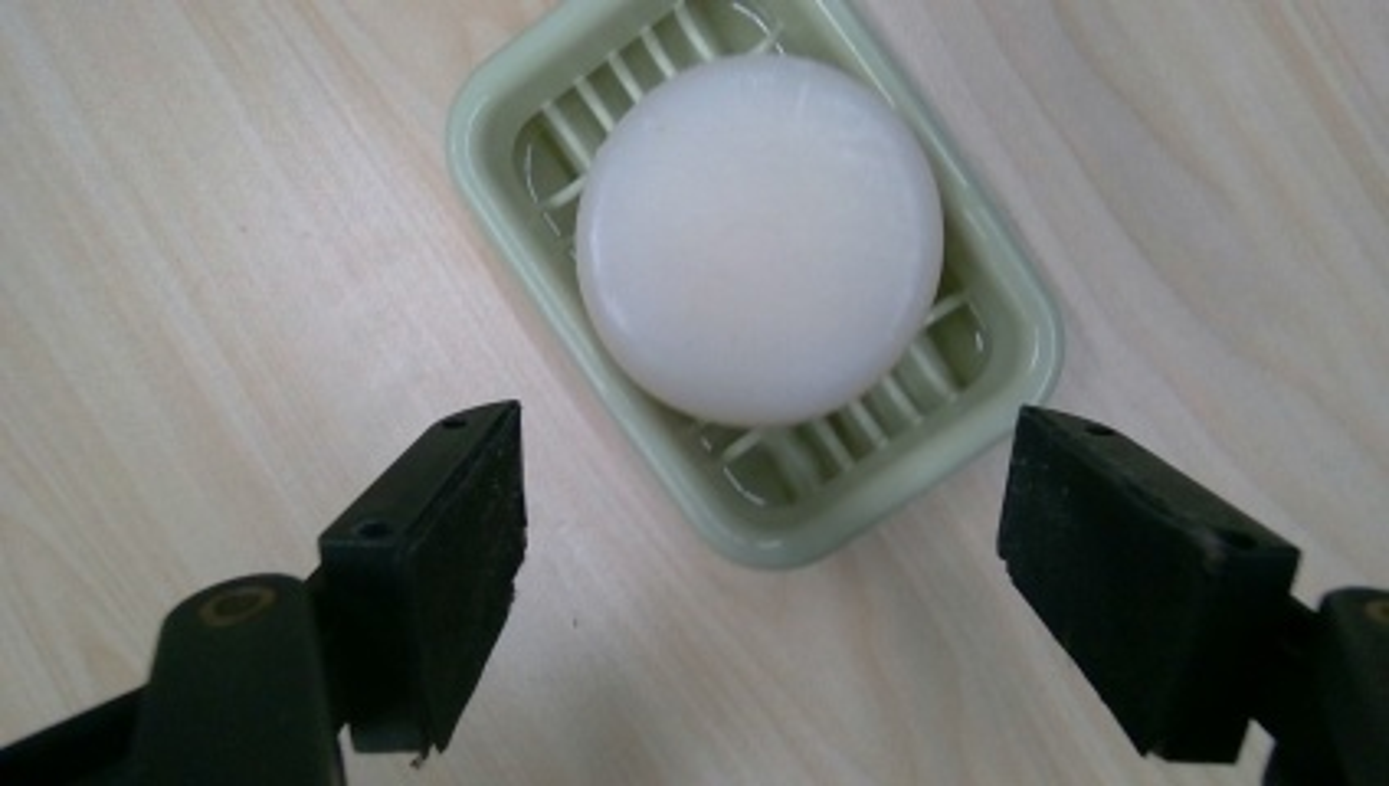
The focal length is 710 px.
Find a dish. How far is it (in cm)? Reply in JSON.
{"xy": [1000, 355], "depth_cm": 14.7}
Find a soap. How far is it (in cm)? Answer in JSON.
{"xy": [758, 240], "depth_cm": 12.1}
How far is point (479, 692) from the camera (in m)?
0.186
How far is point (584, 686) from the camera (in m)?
0.183
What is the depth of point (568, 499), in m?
0.180
